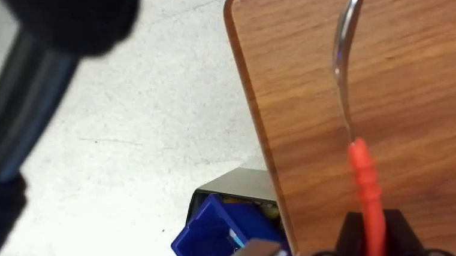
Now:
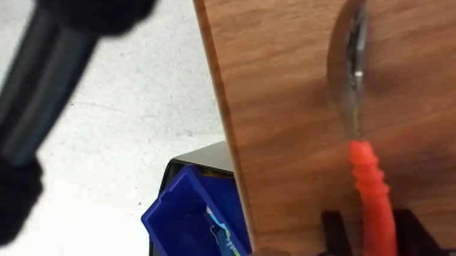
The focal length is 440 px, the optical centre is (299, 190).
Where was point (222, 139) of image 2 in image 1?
[238, 165]
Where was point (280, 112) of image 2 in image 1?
[313, 169]
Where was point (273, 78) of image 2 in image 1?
[307, 144]
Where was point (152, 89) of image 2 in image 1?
[170, 123]
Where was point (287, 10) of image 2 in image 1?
[315, 95]
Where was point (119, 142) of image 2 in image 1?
[141, 174]
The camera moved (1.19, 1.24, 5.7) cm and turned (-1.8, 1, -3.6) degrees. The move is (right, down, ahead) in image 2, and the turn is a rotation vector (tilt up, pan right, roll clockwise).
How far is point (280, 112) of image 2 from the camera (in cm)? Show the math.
Same point in image 1: (313, 169)
Lens distortion: small
Corrected for the turn = (313, 169) rotated by (1.8, -1, 3.6) degrees = (307, 156)
Parallax in y = 156 - 112 = 44 px
Pixels from centre = 156 - 190 = -34 px
Depth = (focal length × move down - pixels from centre × move ahead) / parallax = (440 × 1.24 - (-34) × 5.7) / 44 = (545.6 - (-193.8)) / 44 = 739.4 / 44 = 16.8 cm
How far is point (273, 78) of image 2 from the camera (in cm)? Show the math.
Same point in image 1: (307, 144)
Lens distortion: small
Corrected for the turn = (307, 144) rotated by (1.8, -1, 3.6) degrees = (303, 130)
Parallax in y = 130 - 78 = 52 px
Pixels from centre = 130 - 190 = -60 px
Depth = (focal length × move down - pixels from centre × move ahead) / parallax = (440 × 1.24 - (-60) × 5.7) / 52 = (545.6 - (-342)) / 52 = 887.6 / 52 = 17.1 cm
